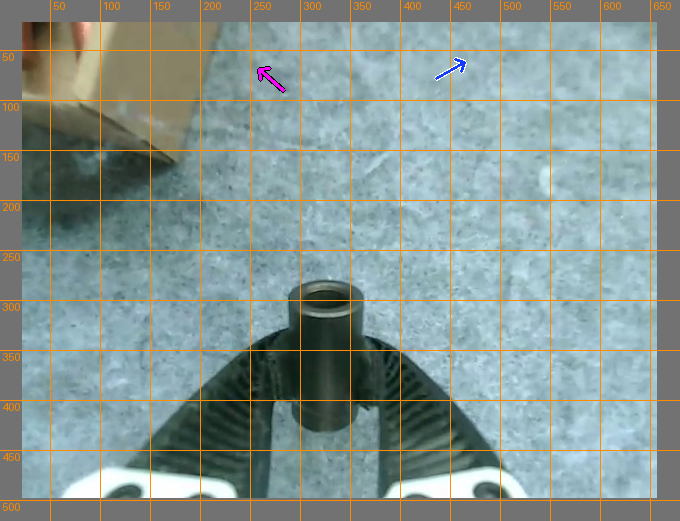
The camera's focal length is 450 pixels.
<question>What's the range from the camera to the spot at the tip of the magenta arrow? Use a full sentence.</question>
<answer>Along the camera's viewing axis, the spot at the tip of the magenta arrow is 14.4cm out.</answer>
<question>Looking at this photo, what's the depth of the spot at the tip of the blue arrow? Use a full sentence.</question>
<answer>In this image, the depth of the spot at the tip of the blue arrow is roughly 14.4cm.</answer>
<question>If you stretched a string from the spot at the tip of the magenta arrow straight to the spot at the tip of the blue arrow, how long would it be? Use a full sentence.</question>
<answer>As the crow flies, the spot at the tip of the magenta arrow to the spot at the tip of the blue arrow is 6.6cm.</answer>
